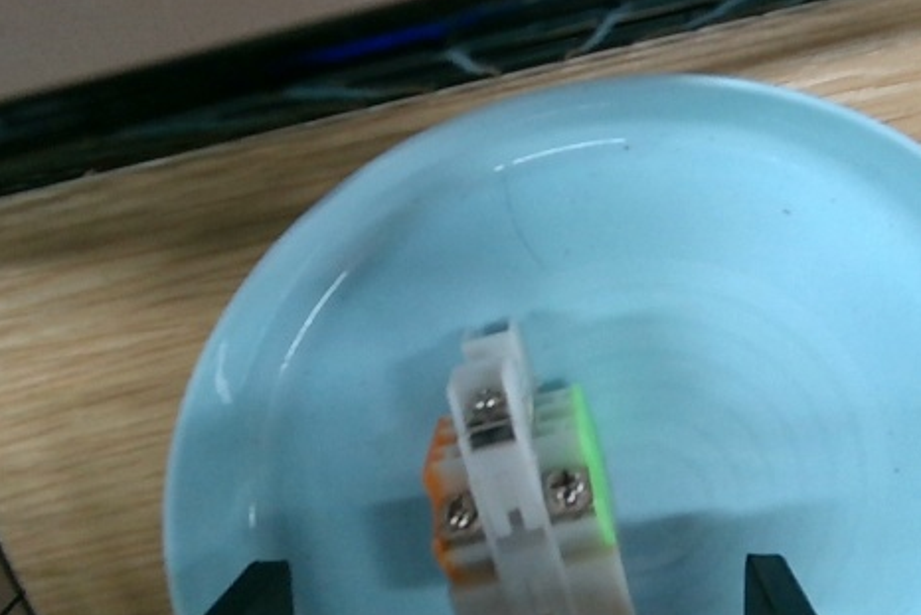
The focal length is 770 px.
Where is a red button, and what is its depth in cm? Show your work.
Location: (532, 544)
Edge pixels: (437, 562), (612, 524)
Apparent size = sqrt((612 - 437)**2 + (562 - 524)**2) = 179 px
Physical size ~ 3.1 cm
Distance from the camera = focal length * physical size / apparent size = 770 * 3.1 / 179 = 13.3 cm
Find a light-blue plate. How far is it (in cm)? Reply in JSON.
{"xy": [862, 376], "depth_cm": 16.6}
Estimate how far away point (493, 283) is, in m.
0.15
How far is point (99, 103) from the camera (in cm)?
10.8
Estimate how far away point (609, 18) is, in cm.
11.8
